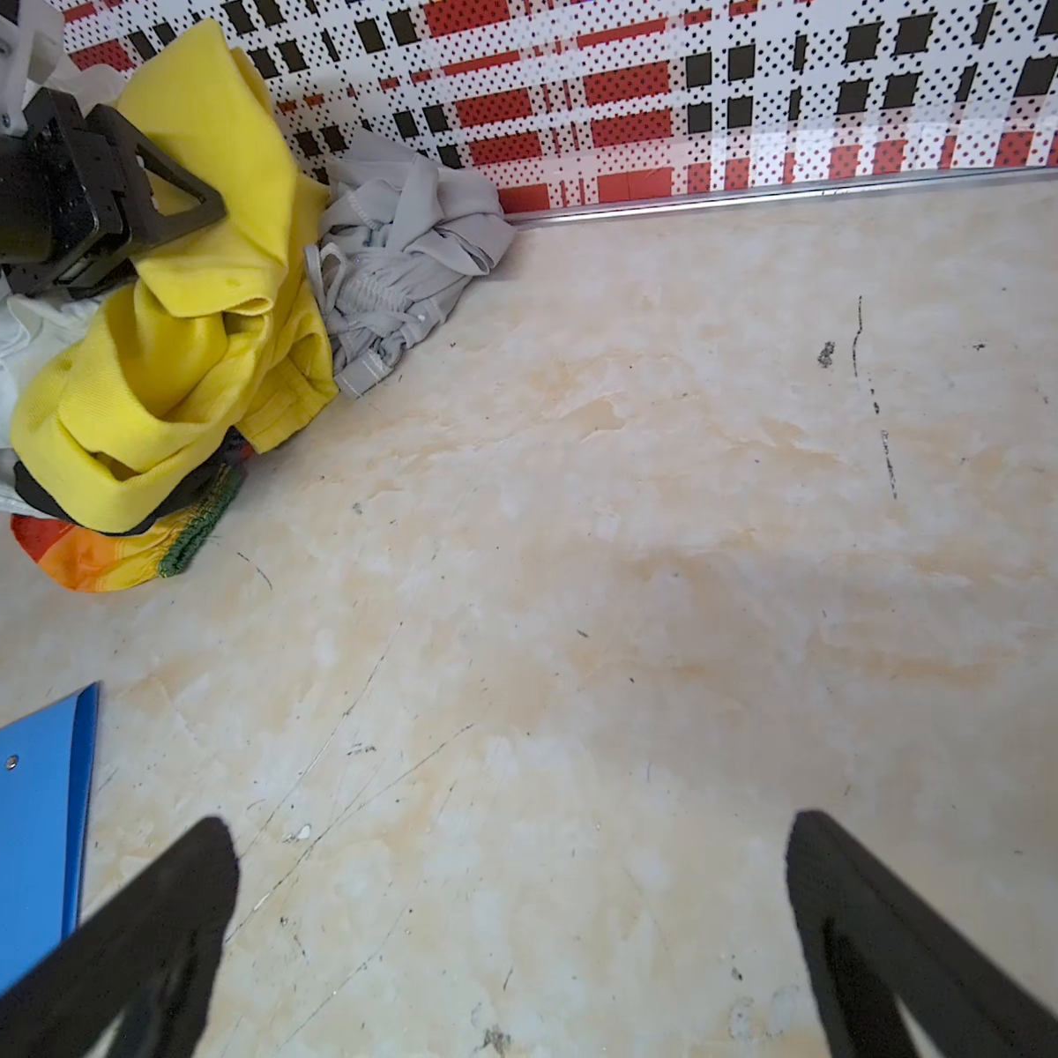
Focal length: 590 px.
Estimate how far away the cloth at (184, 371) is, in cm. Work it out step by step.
Actual size ≈ 25.2 cm
Edge pixels: (133, 526), (272, 111)
Apparent size = √((272 - 133)² + (526 - 111)²) = 438 px
Distance from the camera = focal length × actual size / apparent size = 590 × 25.2 / 438 = 33.9 cm
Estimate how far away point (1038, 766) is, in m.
0.235
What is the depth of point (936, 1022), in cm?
6.5
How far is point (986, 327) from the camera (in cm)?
34.3
